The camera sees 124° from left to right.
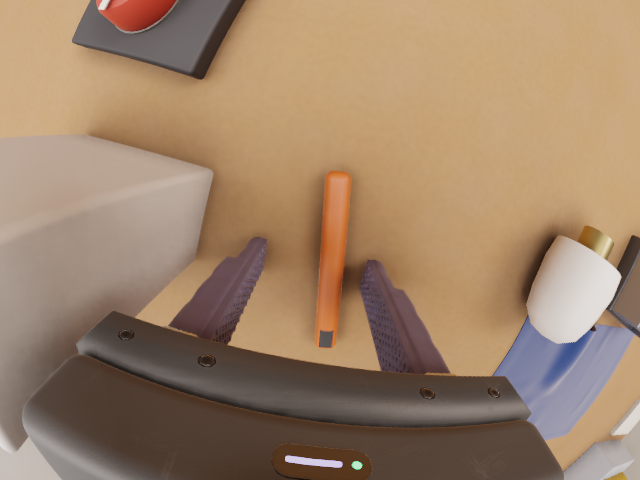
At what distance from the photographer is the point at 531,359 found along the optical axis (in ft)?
0.782

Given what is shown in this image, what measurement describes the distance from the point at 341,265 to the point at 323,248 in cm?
1.6

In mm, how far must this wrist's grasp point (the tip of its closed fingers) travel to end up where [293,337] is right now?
65

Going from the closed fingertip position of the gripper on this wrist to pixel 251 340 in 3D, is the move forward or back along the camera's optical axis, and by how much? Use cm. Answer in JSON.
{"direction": "forward", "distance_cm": 2.0}

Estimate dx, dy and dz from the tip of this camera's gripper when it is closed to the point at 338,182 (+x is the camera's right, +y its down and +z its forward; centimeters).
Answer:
(1.5, -5.2, -3.2)

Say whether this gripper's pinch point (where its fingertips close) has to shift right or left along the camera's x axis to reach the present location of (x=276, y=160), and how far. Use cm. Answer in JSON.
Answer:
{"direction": "left", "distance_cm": 2.5}

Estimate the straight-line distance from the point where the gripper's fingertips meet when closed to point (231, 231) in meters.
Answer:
0.063

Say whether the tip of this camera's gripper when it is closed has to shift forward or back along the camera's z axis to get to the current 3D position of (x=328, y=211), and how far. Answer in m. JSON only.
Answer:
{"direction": "back", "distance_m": 0.027}

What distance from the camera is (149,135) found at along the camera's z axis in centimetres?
18.0

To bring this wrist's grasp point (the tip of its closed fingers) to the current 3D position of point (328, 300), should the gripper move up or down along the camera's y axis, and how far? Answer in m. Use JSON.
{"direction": "down", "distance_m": 0.024}

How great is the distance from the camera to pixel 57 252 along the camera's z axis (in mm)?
61

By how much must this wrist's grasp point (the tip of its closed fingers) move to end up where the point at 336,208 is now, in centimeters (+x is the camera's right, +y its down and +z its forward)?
(1.4, -3.7, -2.8)

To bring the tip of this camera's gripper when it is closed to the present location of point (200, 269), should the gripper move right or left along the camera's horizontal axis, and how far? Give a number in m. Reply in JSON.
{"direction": "left", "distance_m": 0.086}

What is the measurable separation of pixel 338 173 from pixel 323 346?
124 mm

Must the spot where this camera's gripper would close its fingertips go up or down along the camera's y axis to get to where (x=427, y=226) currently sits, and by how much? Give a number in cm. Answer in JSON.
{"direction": "up", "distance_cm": 2.7}

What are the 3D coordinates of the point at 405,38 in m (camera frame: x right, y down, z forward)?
(0.057, -0.135, 0.161)

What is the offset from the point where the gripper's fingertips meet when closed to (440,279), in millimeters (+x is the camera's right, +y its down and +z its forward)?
(95, 13, 3)

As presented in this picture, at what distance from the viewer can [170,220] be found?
0.461ft

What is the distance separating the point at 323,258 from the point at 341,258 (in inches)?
0.46

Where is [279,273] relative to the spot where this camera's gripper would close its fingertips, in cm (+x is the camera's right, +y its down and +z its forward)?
(-2.5, 0.7, 0.2)
